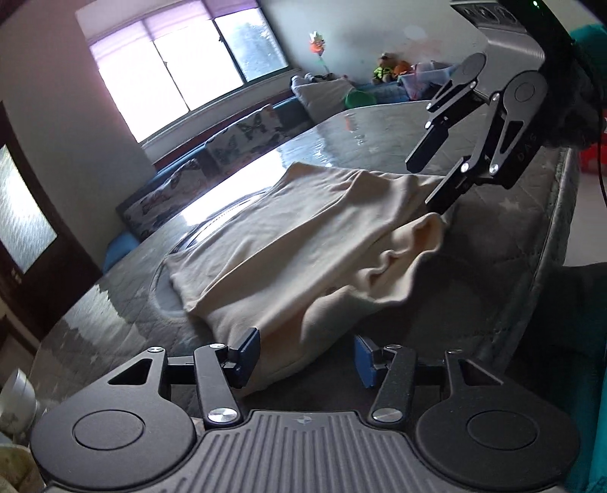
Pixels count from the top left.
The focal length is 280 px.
What depth does the camera see the spot at pixel <349, 352> at?
A) 4.9 cm
B) 16.2 cm
C) 8.9 cm
-> B
Along the viewing direction, how far away is the cream garment at <304, 243>?
A) 14.5 cm
B) 25.3 cm
-> B
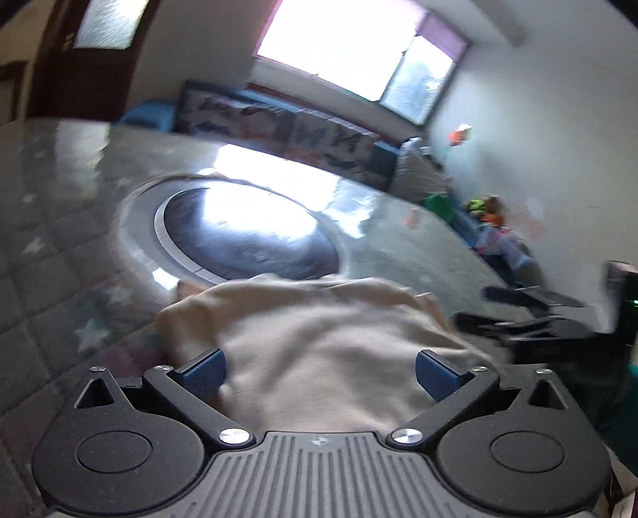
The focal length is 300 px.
What depth does the camera see the round black cooktop at <243, 235> at?
A) 96.9 cm
B) 31.2 cm
C) 55.0 cm
-> B
Along the viewing direction, how far away is the cream garment at <319, 343>?
A) 13.6 cm
B) 19.6 cm
-> B
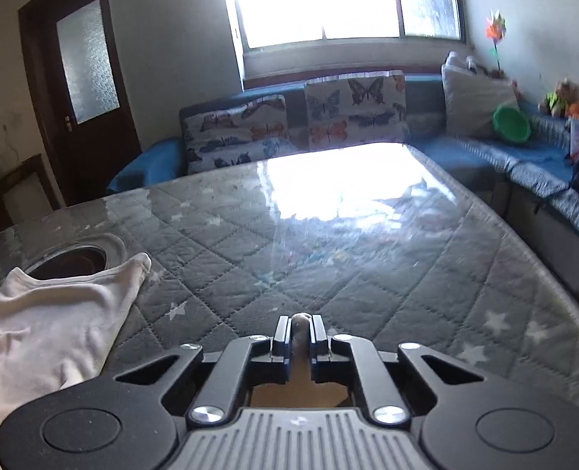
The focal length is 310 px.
What depth does the camera see the quilt at <340, 260> at?
A) 19.8 cm
B) 29.6 cm
C) 66.5 cm
D) 44.4 cm
-> B
Along the viewing direction, how far away is the garment at <48, 327>?
A) 16.5 cm
B) 41.8 cm
C) 10.4 cm
D) 26.3 cm
-> D
